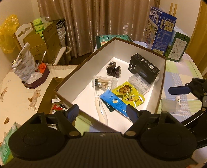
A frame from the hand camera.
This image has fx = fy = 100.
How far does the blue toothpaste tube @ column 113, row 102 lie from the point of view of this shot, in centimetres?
31.0

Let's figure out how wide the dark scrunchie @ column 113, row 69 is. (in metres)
0.058

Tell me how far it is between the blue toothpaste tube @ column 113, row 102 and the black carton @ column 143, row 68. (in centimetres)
17.3

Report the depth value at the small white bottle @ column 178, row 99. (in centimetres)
30.5

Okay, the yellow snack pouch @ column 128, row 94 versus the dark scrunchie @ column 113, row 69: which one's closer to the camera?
yellow snack pouch

